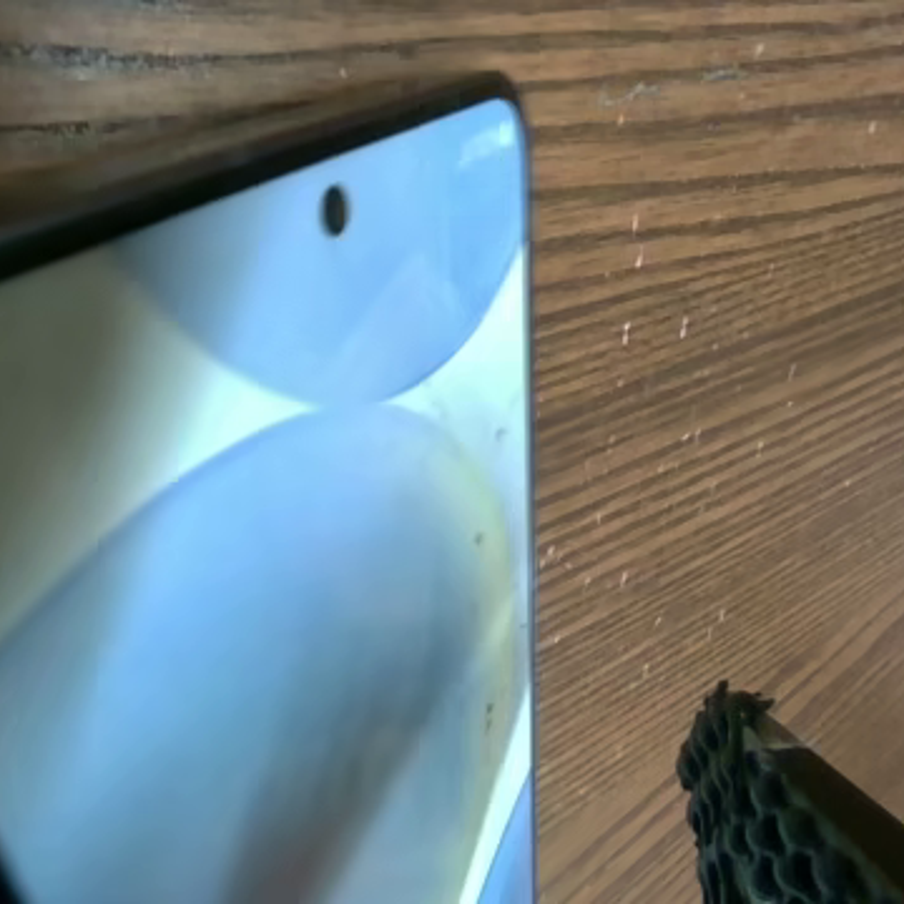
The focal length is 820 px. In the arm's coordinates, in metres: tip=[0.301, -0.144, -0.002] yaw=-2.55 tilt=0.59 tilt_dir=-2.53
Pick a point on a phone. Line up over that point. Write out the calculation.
Phone: at (154, 473)
Going straight down, the gripper lands at: (393, 719)
Error right in the picture ≈ -0.024 m
Error up in the picture ≈ 0.040 m
Picture right, in the arm's axes = (cos(yaw), sin(yaw)) = (cos(-2.55), sin(-2.55)) = (-0.830, -0.558)
Picture up, in the arm's axes = (-sin(yaw), cos(yaw)) = (0.558, -0.830)
Move = error right × picture right + error up × picture up = -0.024 × (-0.830, -0.558) + 0.040 × (0.558, -0.830) = (0.042, -0.020) m
Target = tip + move = (0.301, -0.144) + (0.042, -0.020) = (0.343, -0.164) m
Distance to move = √(0.042² + (-0.020)²) = 0.047 m
Lined up to begin with (within 0.02 m)? 0.047 ≥ 0.02, so no
